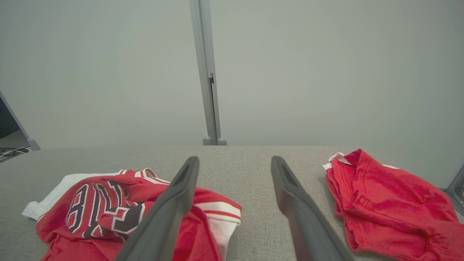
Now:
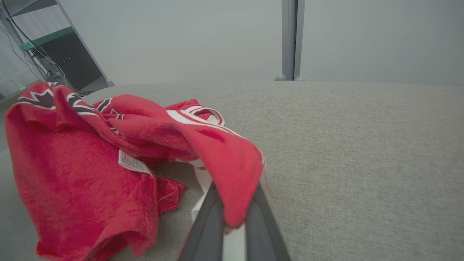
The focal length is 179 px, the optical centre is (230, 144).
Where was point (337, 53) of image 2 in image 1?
[244, 122]
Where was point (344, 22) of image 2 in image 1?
[245, 103]
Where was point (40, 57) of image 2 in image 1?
out of view
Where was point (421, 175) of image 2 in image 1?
[264, 207]
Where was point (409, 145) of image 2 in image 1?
[263, 189]
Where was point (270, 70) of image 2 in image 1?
[198, 133]
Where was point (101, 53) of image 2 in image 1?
[26, 113]
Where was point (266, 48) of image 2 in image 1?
[194, 116]
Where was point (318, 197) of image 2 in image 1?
hidden
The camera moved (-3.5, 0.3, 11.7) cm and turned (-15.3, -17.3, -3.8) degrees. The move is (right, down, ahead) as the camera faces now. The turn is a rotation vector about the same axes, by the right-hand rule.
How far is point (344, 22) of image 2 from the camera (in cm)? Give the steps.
Match in image 1: (245, 103)
Lens distortion: too large to triangulate
Estimated depth ≈ 45.6 cm
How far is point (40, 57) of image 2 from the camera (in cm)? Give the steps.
Match in image 1: out of view, so can't triangulate
Estimated depth ≈ 154.6 cm
